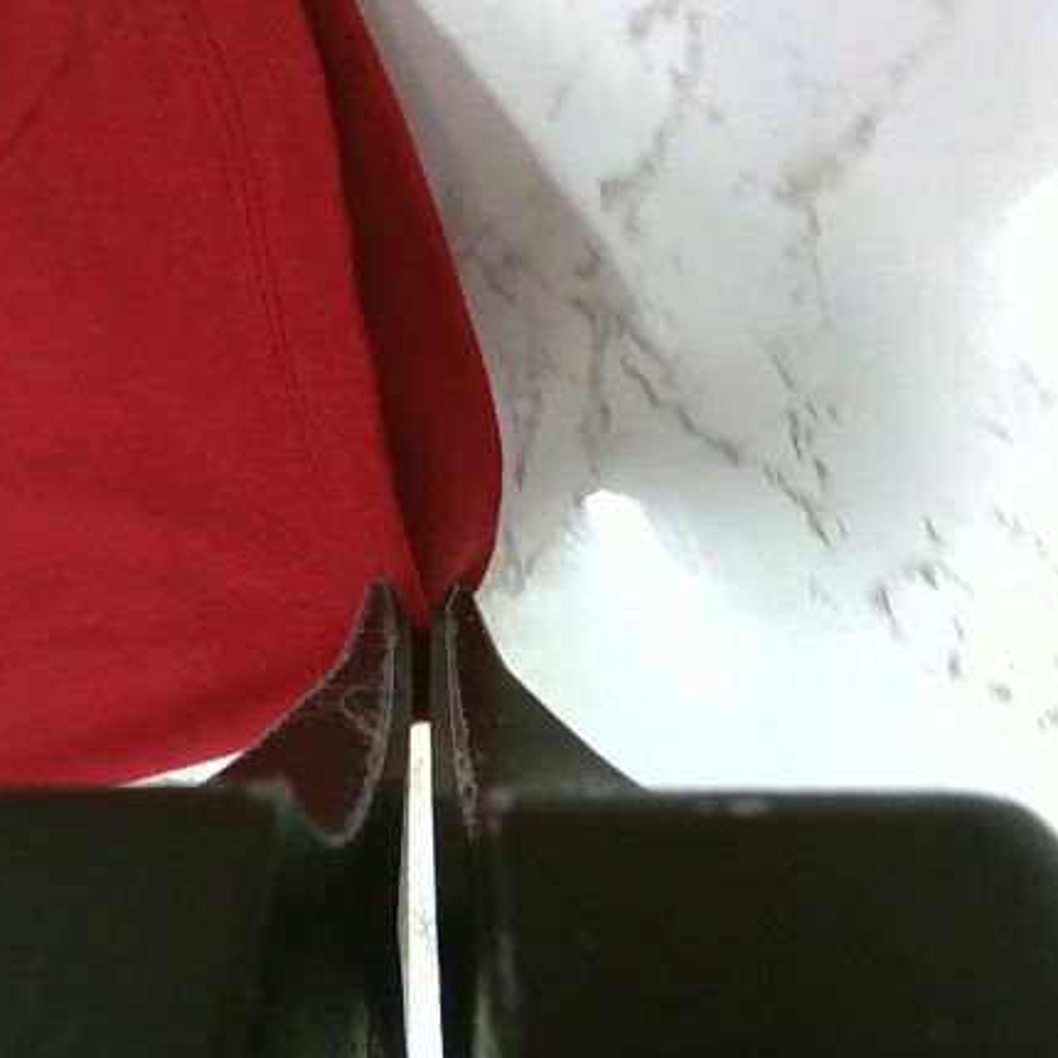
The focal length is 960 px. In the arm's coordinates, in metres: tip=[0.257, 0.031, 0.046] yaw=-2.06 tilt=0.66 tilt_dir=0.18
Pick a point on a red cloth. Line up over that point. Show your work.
Red cloth: pixel (67, 362)
Where the gripper would land: (500, 533)
Gap right in the picture ≈ -0.091 m
Gap up in the picture ≈ 0.025 m
Picture right, in the arm's axes = (cos(yaw), sin(yaw)) = (cos(-2.06), sin(-2.06)) = (-0.470, -0.883)
Picture up, in the arm's axes = (-sin(yaw), cos(yaw)) = (0.883, -0.470)
Move = gap right * picture right + gap up * picture up = -0.091 * (-0.470, -0.883) + 0.025 * (0.883, -0.470) = (0.065, 0.069) m
Goal = tip + move = (0.257, 0.031) + (0.065, 0.069) = (0.322, 0.100) m
Distance to move = sqrt(0.065^2 + 0.069^2) = 0.095 m
Lined up to begin with (within 0.02 m)? 0.095 >= 0.02, so no
